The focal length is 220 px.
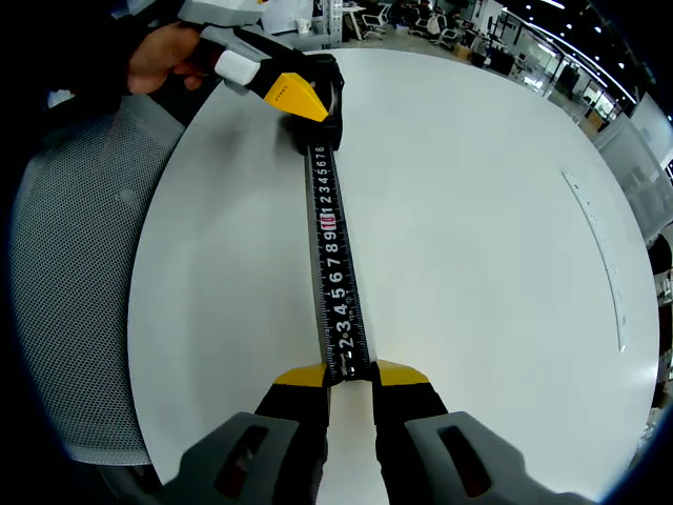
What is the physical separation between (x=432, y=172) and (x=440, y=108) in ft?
0.480

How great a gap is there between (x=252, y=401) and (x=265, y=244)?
11.2 cm

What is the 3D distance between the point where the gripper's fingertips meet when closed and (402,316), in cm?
4.3

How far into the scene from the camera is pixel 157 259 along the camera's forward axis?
6.01 inches

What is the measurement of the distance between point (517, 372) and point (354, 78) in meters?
0.424

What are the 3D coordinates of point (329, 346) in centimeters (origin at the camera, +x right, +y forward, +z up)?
(-0.8, 11.5, -4.8)

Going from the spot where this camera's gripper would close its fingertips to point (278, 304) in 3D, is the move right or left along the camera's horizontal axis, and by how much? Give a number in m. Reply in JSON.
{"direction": "left", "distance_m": 0.048}

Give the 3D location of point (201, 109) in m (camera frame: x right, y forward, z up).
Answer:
(-0.242, 0.255, 0.251)

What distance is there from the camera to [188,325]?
0.435 feet

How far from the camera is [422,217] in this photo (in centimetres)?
16.7

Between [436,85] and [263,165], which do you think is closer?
[263,165]

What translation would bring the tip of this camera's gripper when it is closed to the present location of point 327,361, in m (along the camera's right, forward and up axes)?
(-0.013, -0.013, 0.006)

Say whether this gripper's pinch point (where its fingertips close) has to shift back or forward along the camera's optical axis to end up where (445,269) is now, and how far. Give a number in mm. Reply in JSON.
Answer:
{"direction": "forward", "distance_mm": 25}

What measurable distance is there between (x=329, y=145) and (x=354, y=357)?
169 millimetres

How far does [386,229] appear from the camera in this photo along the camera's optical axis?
162 mm

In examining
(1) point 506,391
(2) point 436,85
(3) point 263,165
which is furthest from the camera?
(2) point 436,85

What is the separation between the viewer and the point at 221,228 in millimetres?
163

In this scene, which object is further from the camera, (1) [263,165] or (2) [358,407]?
(1) [263,165]

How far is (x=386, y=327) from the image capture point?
0.445 ft

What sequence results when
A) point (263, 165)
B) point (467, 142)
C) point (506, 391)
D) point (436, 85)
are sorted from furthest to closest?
point (436, 85) → point (467, 142) → point (263, 165) → point (506, 391)

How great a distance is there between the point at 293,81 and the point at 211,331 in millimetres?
190

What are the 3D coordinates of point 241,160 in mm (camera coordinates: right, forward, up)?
(-105, 194, 99)

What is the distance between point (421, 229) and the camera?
16.2 centimetres

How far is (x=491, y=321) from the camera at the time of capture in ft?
0.442

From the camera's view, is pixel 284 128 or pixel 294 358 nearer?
pixel 294 358

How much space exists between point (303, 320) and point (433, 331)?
86mm

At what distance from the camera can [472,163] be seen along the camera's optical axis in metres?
0.196
